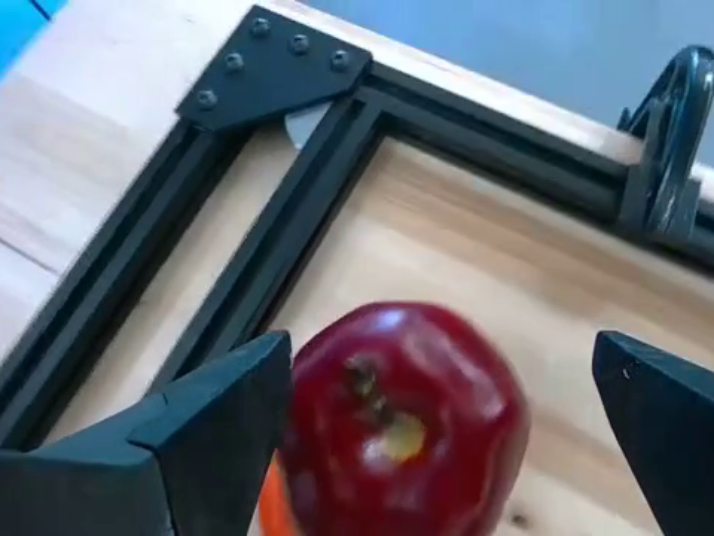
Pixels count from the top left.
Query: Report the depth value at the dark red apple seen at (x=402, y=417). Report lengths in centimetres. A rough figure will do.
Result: 11
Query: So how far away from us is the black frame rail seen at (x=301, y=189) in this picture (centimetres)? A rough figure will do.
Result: 19
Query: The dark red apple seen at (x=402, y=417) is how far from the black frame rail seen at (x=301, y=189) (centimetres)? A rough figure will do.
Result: 11
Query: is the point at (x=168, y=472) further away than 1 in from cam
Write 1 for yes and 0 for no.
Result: 1
